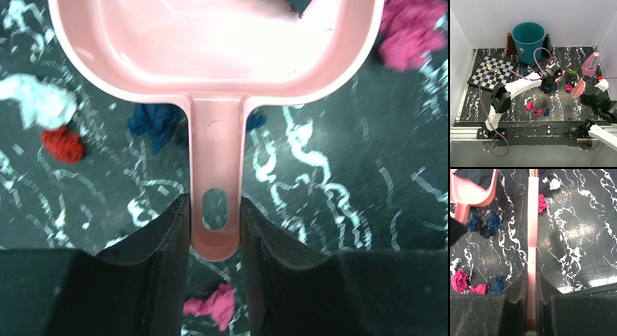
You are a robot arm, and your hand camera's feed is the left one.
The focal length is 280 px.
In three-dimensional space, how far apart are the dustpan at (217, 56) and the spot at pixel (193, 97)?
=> ~3.6 centimetres
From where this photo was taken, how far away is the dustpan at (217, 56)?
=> ~14.4 centimetres
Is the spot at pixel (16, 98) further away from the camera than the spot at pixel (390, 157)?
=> no
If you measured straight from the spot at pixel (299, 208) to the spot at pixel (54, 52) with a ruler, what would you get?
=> ~26.0 centimetres
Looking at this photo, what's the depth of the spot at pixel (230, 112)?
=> ~12.5 centimetres
